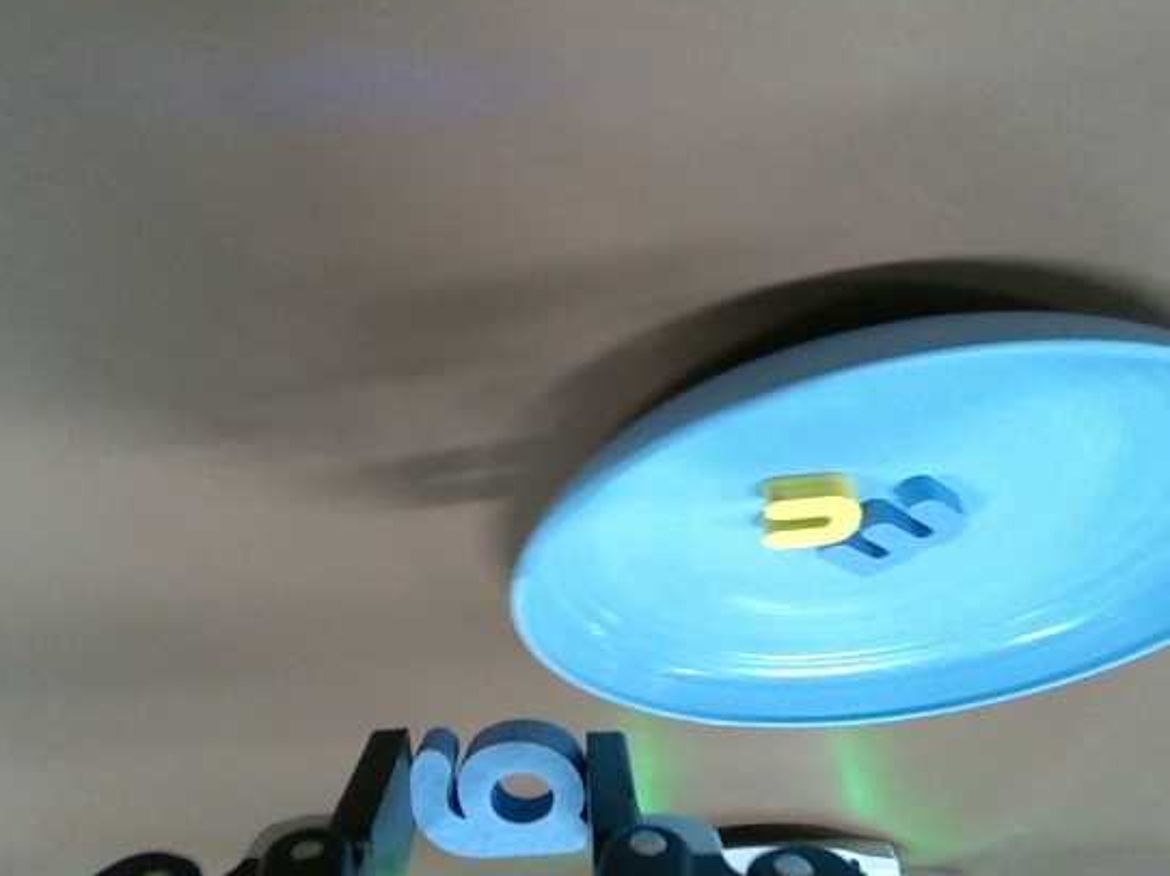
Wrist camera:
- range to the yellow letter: 8.3 inches
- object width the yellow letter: 0.9 inches
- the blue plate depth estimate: 7.9 inches
